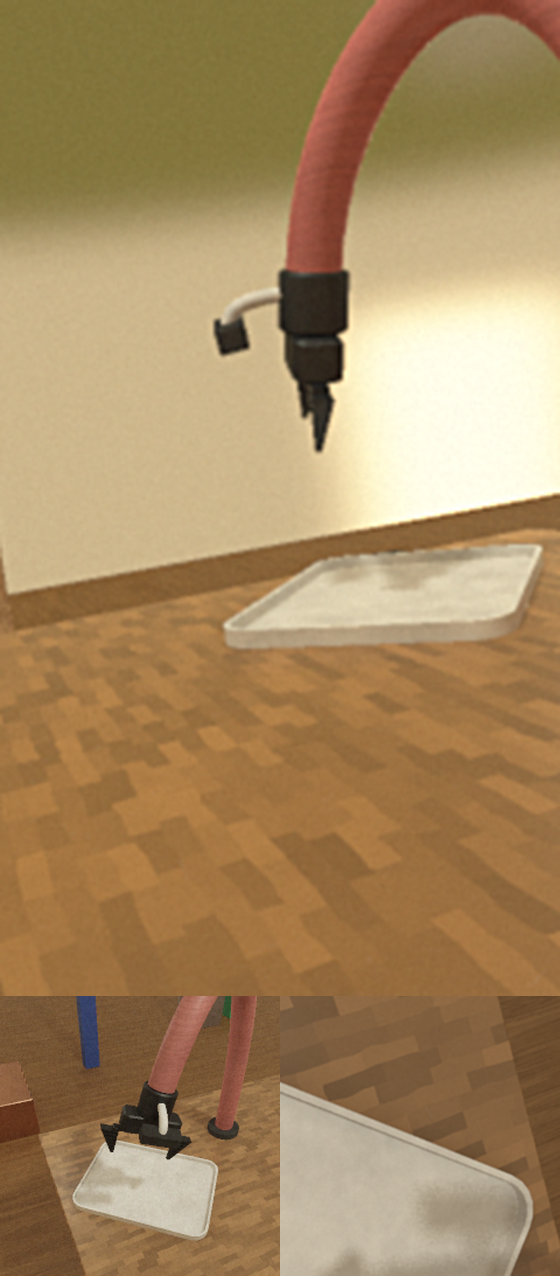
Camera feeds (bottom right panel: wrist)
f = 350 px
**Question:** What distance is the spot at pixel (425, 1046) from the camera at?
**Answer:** 26cm

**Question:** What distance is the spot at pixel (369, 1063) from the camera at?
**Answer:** 24cm

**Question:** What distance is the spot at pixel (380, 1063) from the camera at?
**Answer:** 25cm

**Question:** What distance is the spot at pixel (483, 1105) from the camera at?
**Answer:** 28cm

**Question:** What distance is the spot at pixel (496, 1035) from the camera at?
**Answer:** 27cm

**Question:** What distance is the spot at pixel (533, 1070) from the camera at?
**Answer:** 100cm

